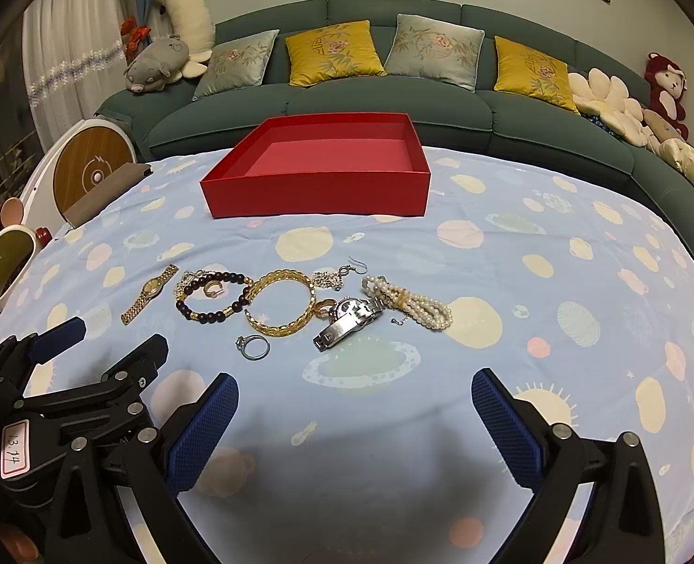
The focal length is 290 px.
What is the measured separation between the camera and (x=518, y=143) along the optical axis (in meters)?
0.75

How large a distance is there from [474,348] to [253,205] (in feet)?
0.82

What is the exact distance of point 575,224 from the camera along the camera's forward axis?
0.895ft

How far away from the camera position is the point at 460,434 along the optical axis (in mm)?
140

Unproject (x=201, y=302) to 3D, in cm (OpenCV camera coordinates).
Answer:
(-12.3, 1.7, 22.0)

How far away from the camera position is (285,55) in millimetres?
1072

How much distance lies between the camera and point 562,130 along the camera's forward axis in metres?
0.69

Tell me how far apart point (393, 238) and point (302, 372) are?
0.484 ft

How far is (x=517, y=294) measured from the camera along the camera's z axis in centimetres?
20.7

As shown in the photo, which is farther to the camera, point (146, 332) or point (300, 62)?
point (300, 62)

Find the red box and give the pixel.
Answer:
[320, 170]

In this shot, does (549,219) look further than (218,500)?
Yes

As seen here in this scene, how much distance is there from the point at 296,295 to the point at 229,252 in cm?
9.4

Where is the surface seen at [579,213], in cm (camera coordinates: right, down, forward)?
(31.9, -9.7, 29.1)

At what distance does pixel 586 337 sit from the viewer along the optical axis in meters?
0.17

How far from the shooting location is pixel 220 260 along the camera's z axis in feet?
0.83

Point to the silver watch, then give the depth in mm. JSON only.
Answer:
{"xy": [348, 322], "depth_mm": 186}

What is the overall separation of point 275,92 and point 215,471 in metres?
1.19

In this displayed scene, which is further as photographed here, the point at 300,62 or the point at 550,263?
the point at 300,62
